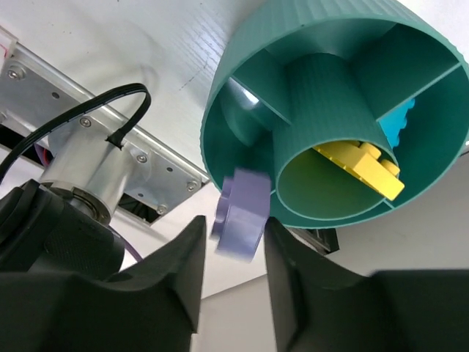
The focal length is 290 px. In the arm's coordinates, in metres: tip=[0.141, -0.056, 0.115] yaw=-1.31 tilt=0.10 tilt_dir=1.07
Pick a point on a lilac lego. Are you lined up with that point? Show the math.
Lilac lego: at (238, 216)
Where the gripper would land: (234, 221)
Offset right in the picture ≈ 0.003 m
Offset up in the picture ≈ 0.015 m
Picture right, in the arm's axes = (cos(yaw), sin(yaw)) = (cos(-1.31), sin(-1.31)) = (0.258, -0.966)
Picture up, in the arm's axes = (-sin(yaw), cos(yaw)) = (0.966, 0.258)
Move = offset right · picture right + offset up · picture up = 0.003 · (0.258, -0.966) + 0.015 · (0.966, 0.258) = (0.015, 0.001) m
Target = tip + move = (0.141, -0.056) + (0.015, 0.001) = (0.156, -0.055) m
Length of the move = √(0.015² + 0.001²) = 0.015 m
Lined up (within 0.02 m)? 0.015 < 0.02, so yes
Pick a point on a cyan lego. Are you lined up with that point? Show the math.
Cyan lego: at (396, 125)
Where the gripper would land: (234, 221)
Offset right in the picture ≈ 0.103 m
Offset up in the picture ≈ 0.012 m
Picture right, in the arm's axes = (cos(yaw), sin(yaw)) = (cos(-1.31), sin(-1.31)) = (0.258, -0.966)
Picture up, in the arm's axes = (-sin(yaw), cos(yaw)) = (0.966, 0.258)
Move = offset right · picture right + offset up · picture up = 0.103 · (0.258, -0.966) + 0.012 · (0.966, 0.258) = (0.038, -0.096) m
Target = tip + move = (0.141, -0.056) + (0.038, -0.096) = (0.179, -0.152) m
Length of the move = √(0.038² + (-0.096)²) = 0.103 m
Lined up (within 0.02 m)? 0.103 ≥ 0.02, so no
